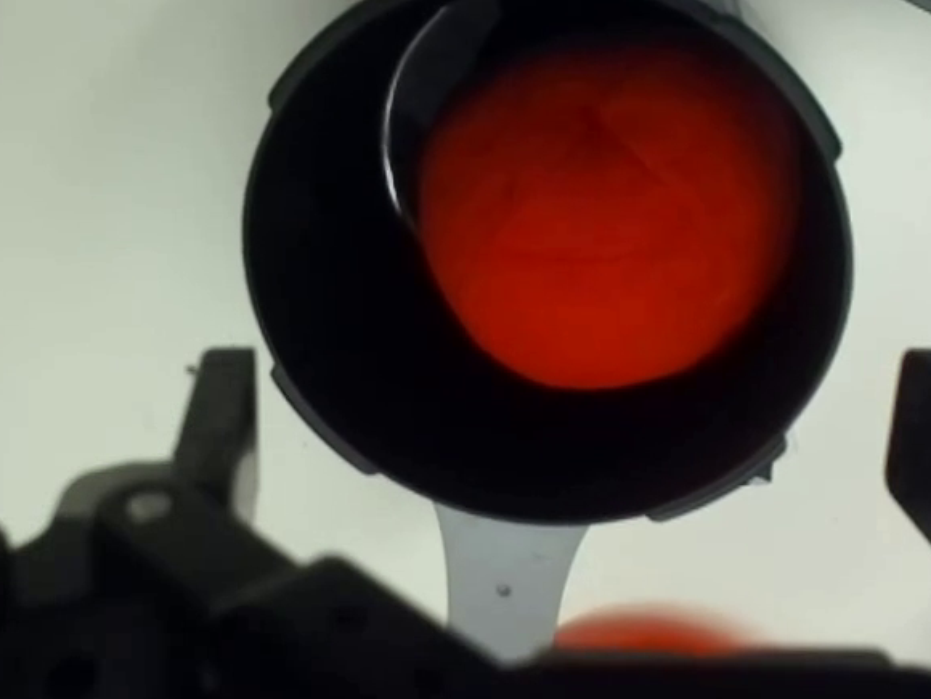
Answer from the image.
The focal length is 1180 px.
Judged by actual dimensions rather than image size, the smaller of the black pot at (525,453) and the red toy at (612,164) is the red toy.
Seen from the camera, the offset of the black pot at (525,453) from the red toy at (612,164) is 1 centimetre to the left, 6 centimetres down and 4 centimetres forward.
